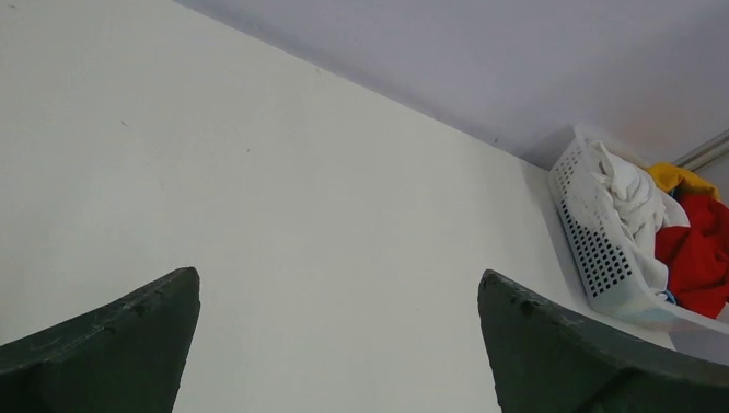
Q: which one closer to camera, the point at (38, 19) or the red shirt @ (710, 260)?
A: The point at (38, 19), by the look of it.
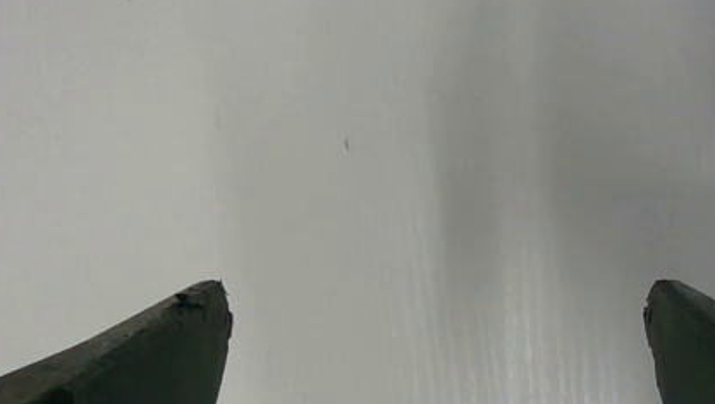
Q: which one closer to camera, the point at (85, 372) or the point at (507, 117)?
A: The point at (85, 372), by the look of it.
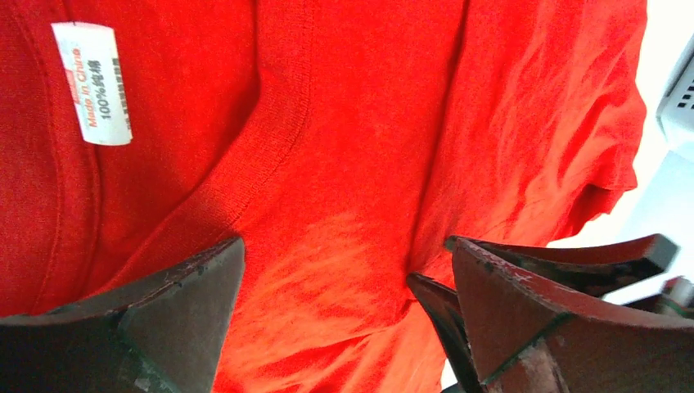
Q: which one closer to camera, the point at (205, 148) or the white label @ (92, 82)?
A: The white label @ (92, 82), by the look of it.
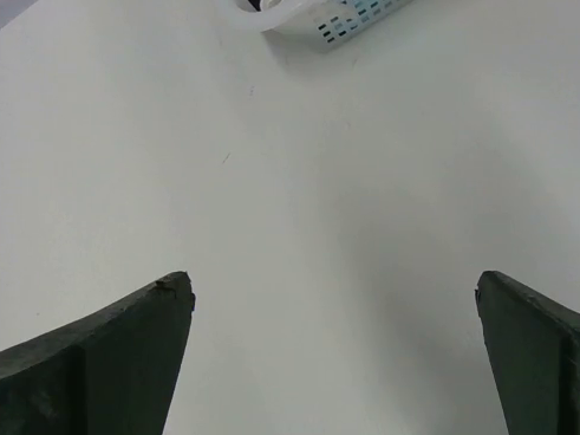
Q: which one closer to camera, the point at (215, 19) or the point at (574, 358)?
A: The point at (574, 358), by the look of it.
